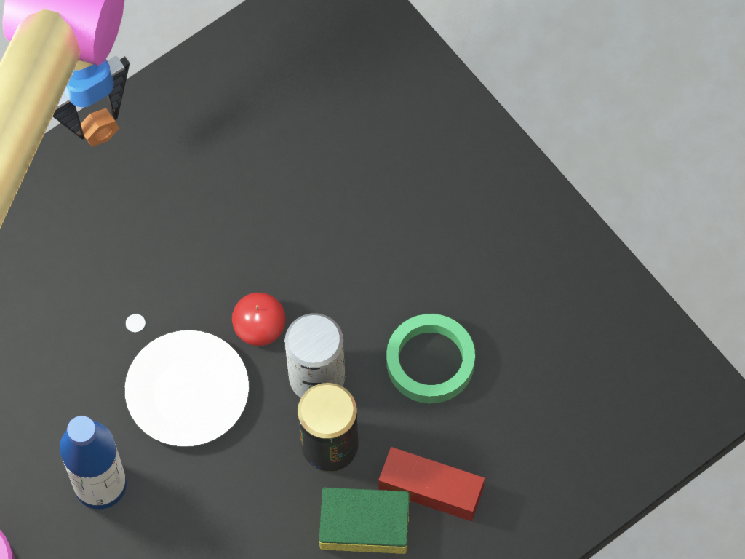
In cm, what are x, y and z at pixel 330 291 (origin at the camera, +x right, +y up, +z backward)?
(-5.0, -1.4, -293.5)

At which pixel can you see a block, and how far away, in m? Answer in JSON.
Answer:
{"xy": [432, 483], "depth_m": 2.800}

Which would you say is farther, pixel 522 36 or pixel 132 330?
pixel 522 36

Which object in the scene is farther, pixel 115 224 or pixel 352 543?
pixel 115 224

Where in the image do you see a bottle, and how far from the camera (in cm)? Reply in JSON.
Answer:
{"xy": [92, 463], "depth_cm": 270.2}

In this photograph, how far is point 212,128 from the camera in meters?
3.023

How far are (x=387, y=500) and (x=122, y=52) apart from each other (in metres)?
1.415

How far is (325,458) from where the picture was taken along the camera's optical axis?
9.180 ft

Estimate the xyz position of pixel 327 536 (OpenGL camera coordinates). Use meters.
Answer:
(-0.051, -0.291, -2.779)

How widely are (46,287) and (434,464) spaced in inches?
20.45

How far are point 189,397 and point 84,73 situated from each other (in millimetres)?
433

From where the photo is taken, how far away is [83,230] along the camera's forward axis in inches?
116.92

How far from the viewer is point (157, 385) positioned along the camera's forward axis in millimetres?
2885

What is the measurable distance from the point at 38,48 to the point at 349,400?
546 mm

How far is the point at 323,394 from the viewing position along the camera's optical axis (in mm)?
2753

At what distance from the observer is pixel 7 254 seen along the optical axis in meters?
2.958

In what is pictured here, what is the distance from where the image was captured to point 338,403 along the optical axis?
2.748m

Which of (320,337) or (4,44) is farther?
(4,44)

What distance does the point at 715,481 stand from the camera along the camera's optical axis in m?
3.695
